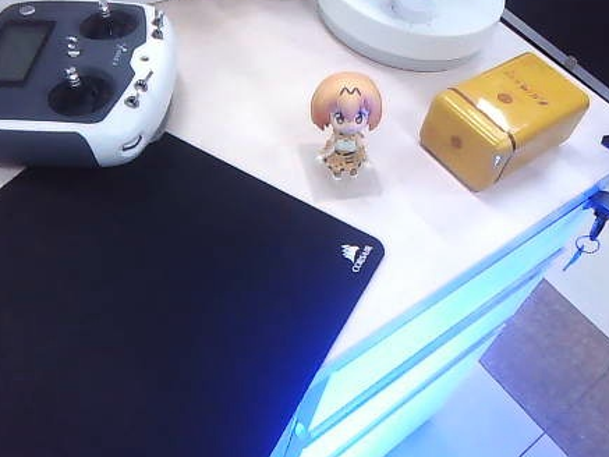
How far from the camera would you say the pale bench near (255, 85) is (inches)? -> 23.8
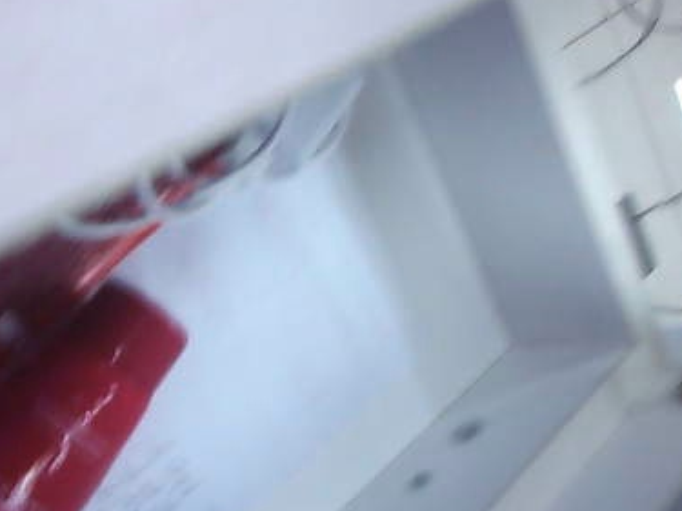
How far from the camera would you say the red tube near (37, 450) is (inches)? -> 8.7
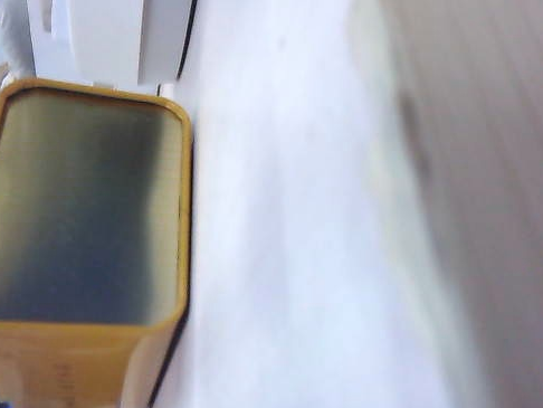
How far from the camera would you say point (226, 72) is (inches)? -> 4.9
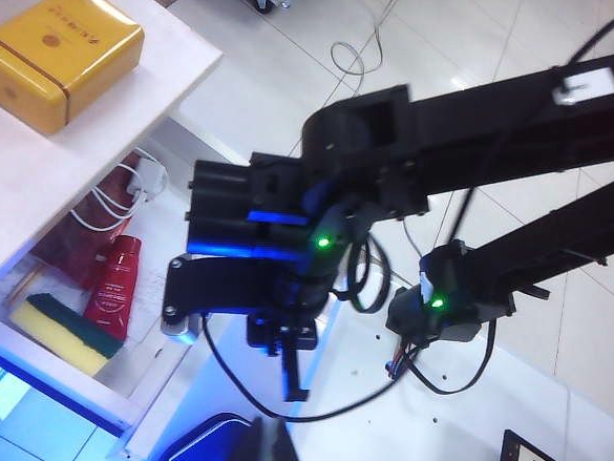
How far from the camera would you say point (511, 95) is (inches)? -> 9.2
